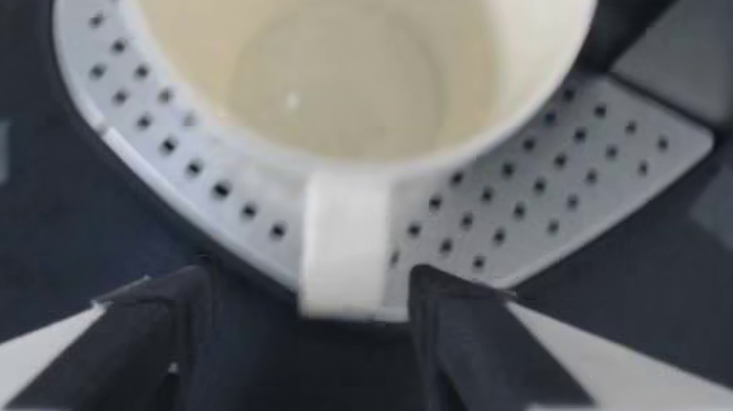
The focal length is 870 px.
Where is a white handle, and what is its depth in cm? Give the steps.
Position in the image: (345, 257)
Edges: (304, 243), (388, 249)
Span in the image = √((388 - 304)² + (249 - 243)²) = 84 px
Actual span ≈ 1.4 cm
Distance = focal length × actual span / span in the image = 870 × 1.4 / 84 = 14.5 cm
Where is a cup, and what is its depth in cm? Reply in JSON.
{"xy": [363, 73], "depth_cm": 21.6}
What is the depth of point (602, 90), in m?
0.224
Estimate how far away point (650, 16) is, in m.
0.196
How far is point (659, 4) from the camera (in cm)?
19.1
